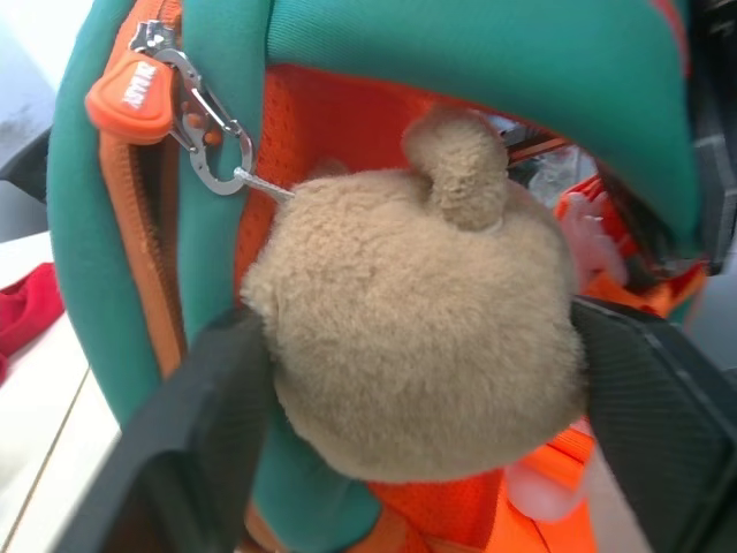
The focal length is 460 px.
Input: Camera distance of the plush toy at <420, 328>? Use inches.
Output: 3.0 in.
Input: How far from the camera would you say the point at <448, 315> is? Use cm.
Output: 7.8 cm from the camera.
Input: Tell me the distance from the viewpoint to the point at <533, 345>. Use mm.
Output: 82 mm from the camera.
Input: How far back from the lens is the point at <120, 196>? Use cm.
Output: About 8.8 cm.
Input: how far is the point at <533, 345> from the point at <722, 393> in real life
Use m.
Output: That's roughly 0.028 m.
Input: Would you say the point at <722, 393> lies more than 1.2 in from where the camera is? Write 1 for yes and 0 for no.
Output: 1
